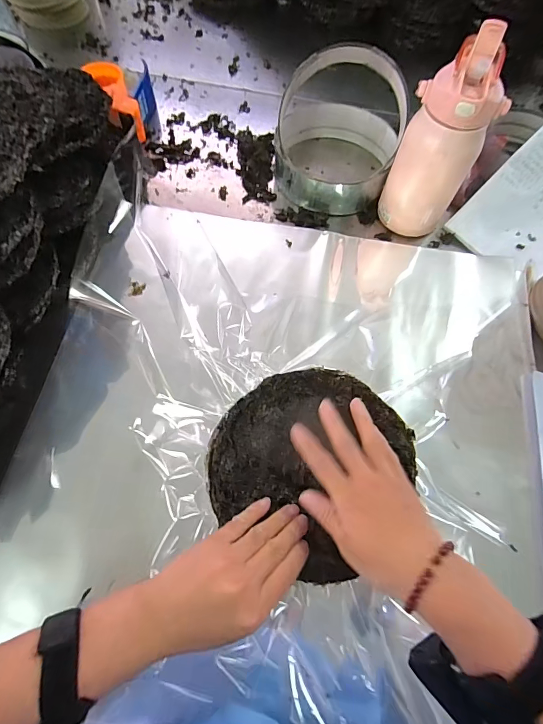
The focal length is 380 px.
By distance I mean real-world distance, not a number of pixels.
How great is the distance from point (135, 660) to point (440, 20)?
3.701ft

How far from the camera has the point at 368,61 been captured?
1.775ft

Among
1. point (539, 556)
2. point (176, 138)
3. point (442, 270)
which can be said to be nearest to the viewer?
point (539, 556)

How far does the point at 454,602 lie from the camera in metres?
0.250

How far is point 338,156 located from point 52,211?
475 mm

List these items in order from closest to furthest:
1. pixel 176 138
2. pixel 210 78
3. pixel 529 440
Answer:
pixel 529 440
pixel 176 138
pixel 210 78

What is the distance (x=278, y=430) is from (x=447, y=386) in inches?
9.95

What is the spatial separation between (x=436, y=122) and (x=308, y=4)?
0.613 m

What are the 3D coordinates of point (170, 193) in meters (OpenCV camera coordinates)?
(-0.165, -0.277, 0.618)

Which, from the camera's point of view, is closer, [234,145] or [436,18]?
[234,145]

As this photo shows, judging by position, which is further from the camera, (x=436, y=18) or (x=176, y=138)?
(x=436, y=18)

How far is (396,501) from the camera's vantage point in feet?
1.001

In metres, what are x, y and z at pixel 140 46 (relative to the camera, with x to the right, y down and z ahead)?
(-0.269, -0.647, 0.774)

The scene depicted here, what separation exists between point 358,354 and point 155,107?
24.36 inches

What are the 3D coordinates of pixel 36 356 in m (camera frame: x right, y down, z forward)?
(-0.315, -0.008, 0.506)

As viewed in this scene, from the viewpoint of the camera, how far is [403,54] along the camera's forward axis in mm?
803

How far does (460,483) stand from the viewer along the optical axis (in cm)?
45.0

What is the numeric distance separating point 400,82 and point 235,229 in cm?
31.9

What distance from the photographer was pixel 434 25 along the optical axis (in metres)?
0.779

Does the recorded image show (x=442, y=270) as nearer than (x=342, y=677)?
No

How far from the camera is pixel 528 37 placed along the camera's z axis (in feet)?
2.600

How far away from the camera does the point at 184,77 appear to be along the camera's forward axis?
74.1 cm

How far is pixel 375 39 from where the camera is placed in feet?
2.649
